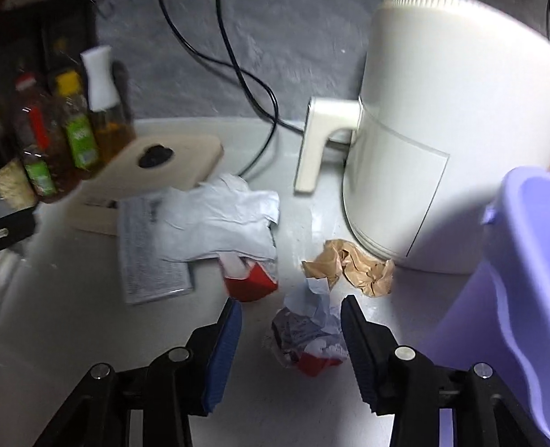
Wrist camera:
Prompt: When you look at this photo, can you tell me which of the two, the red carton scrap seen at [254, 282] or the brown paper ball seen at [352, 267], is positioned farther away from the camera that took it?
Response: the brown paper ball

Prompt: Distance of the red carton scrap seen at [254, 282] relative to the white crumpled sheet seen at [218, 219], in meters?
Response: about 0.062 meters

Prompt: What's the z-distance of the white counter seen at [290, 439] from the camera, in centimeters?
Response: about 14.9 centimeters

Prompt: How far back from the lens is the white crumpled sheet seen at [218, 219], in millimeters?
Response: about 233 millimeters

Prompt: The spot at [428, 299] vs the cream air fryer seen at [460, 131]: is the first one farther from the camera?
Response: yes

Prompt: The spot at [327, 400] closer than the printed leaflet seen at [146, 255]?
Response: yes

